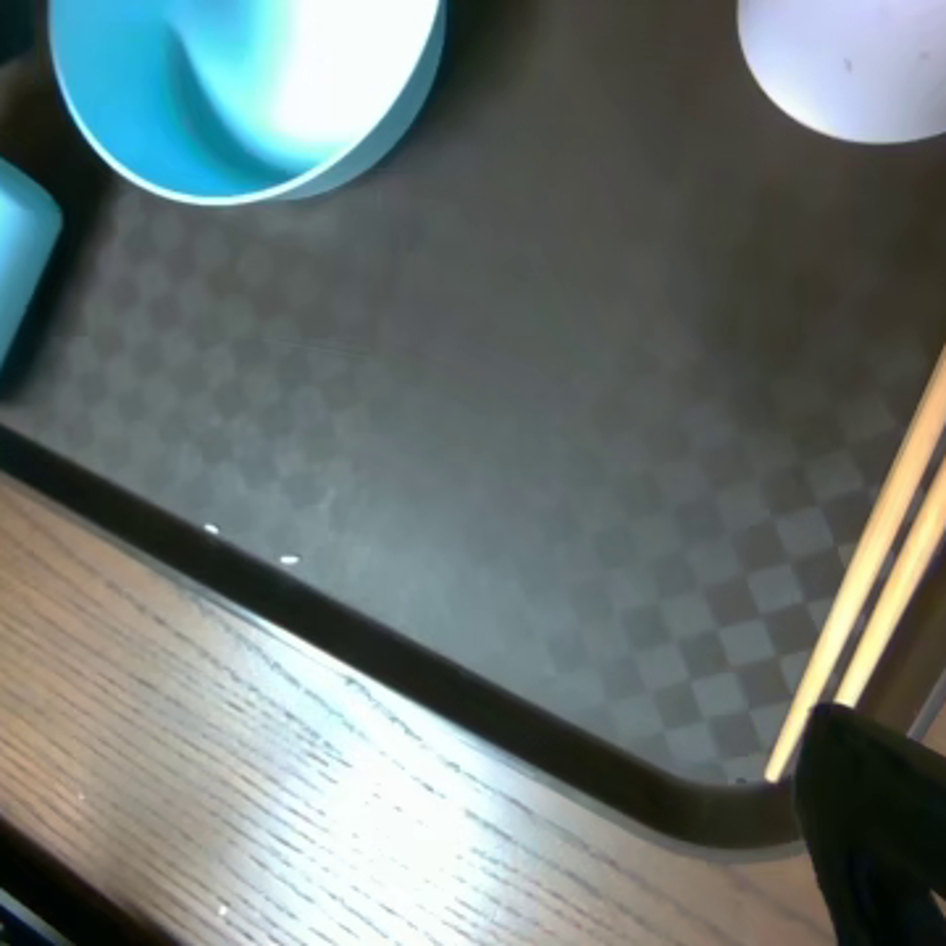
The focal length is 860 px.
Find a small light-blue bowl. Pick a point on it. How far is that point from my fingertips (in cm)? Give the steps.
Where the fingertips would meet: at (360, 782), depth ≈ 9.5 cm
Small light-blue bowl: at (245, 101), depth ≈ 27.7 cm
Forward = object depth − fingertip depth = 27.7 − 9.5 = 18.2 cm
Right of the fingertips ≈ -3.8 cm
Down from the fingertips ≈ -15.5 cm
Distance = √(forward² + right² + down²) = √(18.2² + (-3.8)² + (-15.5)²) = 24.2 cm
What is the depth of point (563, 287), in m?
0.251
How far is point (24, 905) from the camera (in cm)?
32.0
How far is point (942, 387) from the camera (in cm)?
21.9
